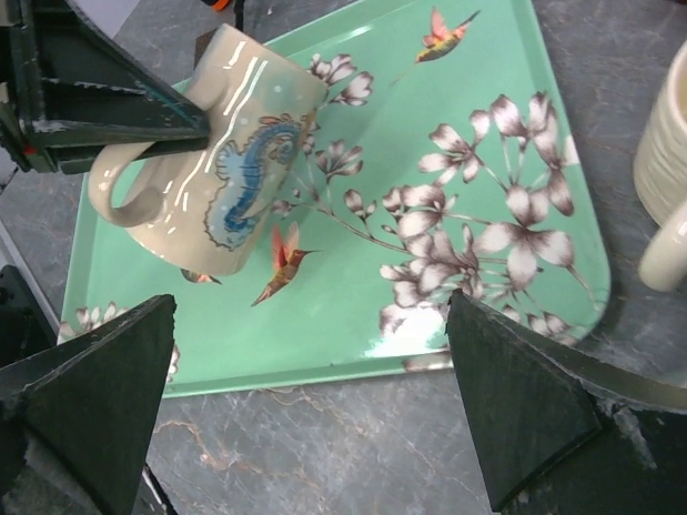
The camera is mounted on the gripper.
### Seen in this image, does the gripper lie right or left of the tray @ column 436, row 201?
left

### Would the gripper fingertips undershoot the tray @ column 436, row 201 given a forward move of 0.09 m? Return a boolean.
True

